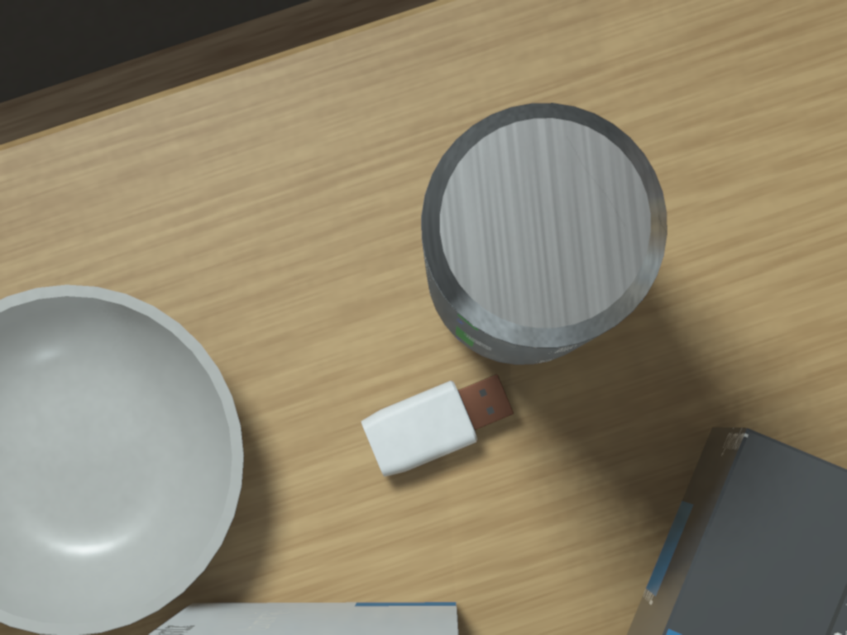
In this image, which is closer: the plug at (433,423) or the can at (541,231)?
the can
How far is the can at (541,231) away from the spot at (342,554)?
6.4 inches
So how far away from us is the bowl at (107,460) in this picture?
22.1 inches
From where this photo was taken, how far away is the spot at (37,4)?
49.4 inches
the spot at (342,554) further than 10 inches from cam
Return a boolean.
true
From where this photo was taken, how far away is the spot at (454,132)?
22.4 inches
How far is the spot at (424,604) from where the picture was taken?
21.8 inches
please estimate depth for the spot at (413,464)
21.8 inches
